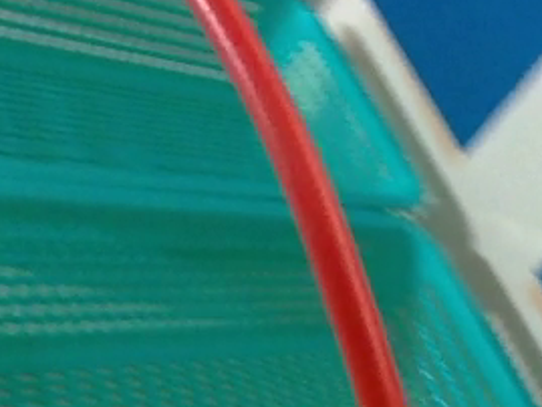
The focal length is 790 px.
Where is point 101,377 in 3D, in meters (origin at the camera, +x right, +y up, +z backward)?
(-0.098, -0.103, -0.483)

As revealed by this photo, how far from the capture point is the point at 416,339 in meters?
0.553

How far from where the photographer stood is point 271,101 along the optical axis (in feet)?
0.210

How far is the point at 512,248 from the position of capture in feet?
1.927

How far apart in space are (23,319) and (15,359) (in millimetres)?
24

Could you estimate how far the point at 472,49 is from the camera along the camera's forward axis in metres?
0.645

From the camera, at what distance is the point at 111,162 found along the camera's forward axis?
0.620m

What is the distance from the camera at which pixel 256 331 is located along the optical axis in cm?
55.4

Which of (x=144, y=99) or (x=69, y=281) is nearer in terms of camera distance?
(x=69, y=281)

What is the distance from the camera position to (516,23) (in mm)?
609

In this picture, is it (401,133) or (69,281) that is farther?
(401,133)

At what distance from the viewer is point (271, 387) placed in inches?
21.10

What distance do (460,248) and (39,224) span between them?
1.112 feet

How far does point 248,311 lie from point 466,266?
192mm

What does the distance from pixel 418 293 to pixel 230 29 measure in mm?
511

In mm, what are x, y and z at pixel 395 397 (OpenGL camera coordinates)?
(10, -16, -63)

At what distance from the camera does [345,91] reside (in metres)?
0.677

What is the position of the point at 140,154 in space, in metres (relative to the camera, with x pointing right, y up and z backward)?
(-0.097, 0.037, -0.644)

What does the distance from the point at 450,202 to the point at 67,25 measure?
1.080ft

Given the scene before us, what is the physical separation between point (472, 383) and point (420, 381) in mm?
43
